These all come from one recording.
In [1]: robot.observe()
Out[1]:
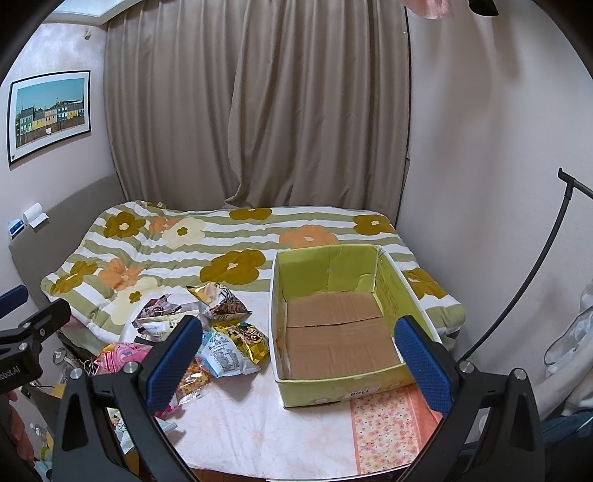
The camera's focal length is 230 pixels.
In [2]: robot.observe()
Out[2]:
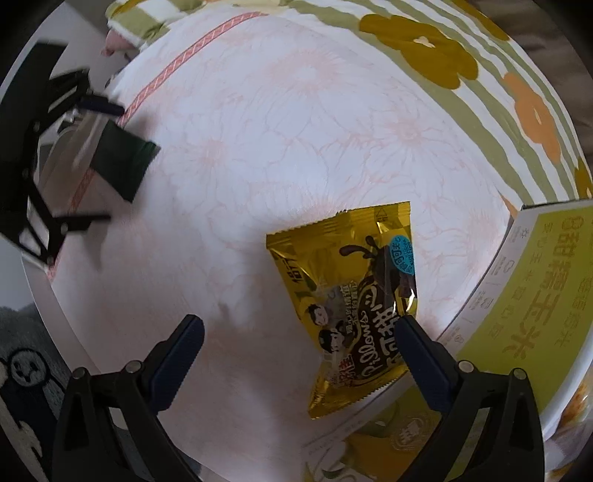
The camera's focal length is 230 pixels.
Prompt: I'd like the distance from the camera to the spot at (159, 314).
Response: 0.142 meters

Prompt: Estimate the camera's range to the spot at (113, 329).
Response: 0.148 meters

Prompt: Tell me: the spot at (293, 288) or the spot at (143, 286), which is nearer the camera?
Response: the spot at (293, 288)

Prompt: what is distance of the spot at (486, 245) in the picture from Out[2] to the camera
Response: 0.123 meters

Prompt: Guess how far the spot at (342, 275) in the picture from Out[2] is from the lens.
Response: 0.094 meters

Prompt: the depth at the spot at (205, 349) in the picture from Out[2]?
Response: 0.141 meters

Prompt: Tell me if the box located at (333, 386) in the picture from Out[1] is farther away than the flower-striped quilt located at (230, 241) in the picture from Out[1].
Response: no

